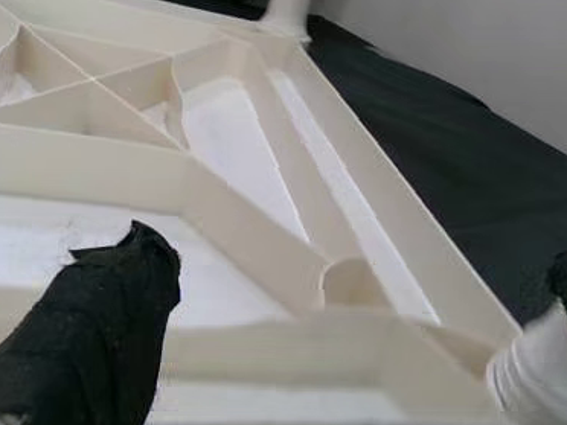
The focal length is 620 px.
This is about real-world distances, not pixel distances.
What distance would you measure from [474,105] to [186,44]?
0.32m

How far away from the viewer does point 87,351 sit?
7.0 centimetres

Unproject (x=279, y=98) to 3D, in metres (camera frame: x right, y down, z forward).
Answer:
(-0.002, -0.072, 0.385)

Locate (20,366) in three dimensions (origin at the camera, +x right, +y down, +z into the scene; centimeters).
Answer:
(-2.7, 1.6, 6.5)

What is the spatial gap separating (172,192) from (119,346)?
17.0 cm

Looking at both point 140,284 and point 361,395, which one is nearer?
point 140,284

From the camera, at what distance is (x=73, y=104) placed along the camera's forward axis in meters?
0.28

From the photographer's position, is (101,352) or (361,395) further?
(361,395)

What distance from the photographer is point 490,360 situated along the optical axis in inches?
7.27

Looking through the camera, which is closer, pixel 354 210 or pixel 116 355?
pixel 116 355

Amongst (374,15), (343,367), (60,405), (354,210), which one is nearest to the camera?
(60,405)

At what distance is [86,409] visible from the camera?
69mm

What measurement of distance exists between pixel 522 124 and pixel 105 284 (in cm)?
57.5

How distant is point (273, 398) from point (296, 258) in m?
0.06

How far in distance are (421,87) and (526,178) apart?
194mm

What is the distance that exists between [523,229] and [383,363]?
8.44 inches

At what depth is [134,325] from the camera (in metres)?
0.08

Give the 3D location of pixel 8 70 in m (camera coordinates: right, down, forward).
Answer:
(-0.140, -0.073, 0.321)

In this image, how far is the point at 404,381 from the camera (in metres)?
0.18

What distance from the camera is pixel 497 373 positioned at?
177mm

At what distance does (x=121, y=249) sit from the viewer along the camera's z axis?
0.307ft

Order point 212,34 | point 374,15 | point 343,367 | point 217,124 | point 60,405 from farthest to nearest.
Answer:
point 374,15 > point 212,34 > point 217,124 > point 343,367 > point 60,405

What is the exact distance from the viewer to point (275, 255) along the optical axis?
21.9cm
